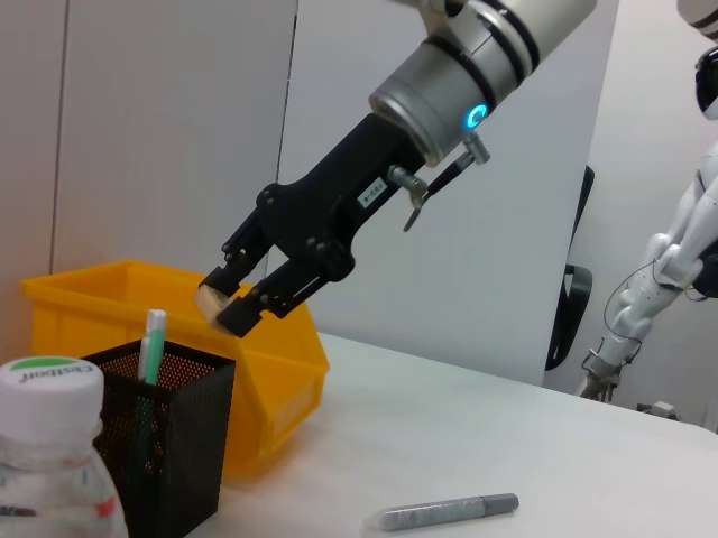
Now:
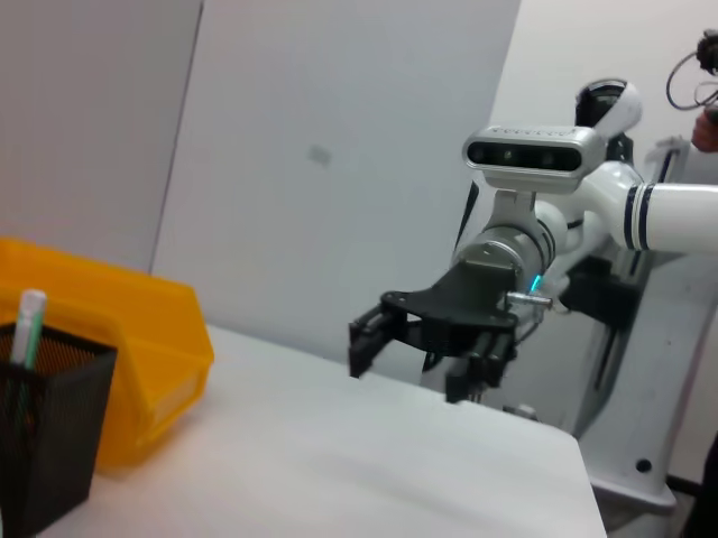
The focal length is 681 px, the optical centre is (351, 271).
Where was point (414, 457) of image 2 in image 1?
[543, 462]
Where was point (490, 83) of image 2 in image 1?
[599, 61]
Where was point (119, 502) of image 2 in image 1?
[247, 513]
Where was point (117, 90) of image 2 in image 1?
[221, 111]
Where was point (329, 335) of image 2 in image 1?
[442, 338]
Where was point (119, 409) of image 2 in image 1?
[241, 421]
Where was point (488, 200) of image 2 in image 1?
[604, 186]
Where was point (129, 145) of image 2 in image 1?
[236, 163]
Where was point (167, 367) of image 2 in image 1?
[285, 376]
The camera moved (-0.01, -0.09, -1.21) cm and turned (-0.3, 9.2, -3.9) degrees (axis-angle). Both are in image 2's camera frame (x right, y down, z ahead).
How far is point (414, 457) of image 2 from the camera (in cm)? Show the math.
Same point in image 1: (543, 462)
Lens distortion: small
With the camera's turn undone = (543, 462) rotated by (0.3, -9.2, 3.9) degrees = (416, 461)
Disparity in y = 461 - 457 = 4 px, too small to triangulate
Depth: about 65.7 cm
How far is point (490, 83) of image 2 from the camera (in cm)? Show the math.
Same point in image 1: (599, 61)
Lens distortion: small
With the camera's turn undone = (599, 61) rotated by (0.3, -9.2, 3.9) degrees = (494, 80)
Disparity in x = 494 - 490 = 4 px, too small to triangulate
Depth: about 85.9 cm
